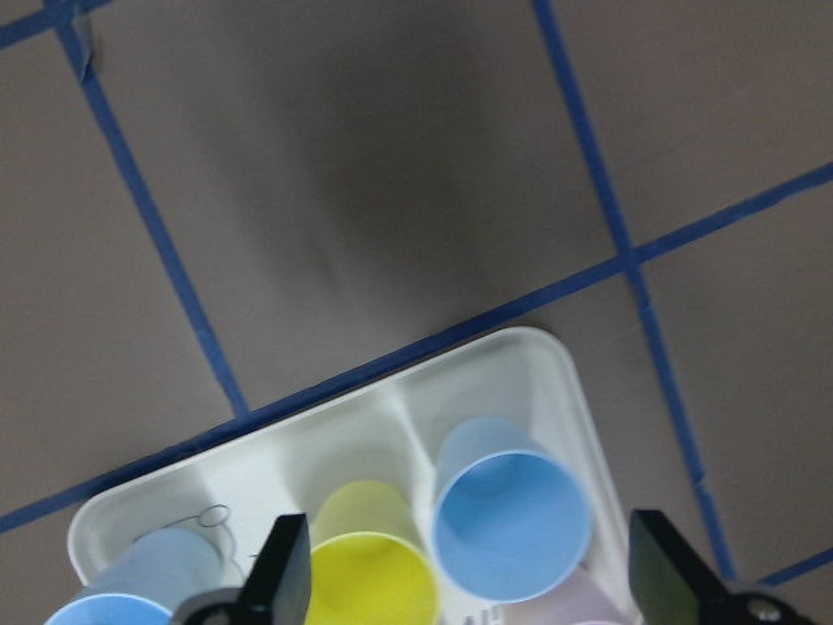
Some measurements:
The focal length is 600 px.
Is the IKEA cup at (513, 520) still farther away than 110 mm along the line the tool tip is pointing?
Yep
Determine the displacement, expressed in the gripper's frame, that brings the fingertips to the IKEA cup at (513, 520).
0.037 m right / 0.072 m down / 0.159 m forward
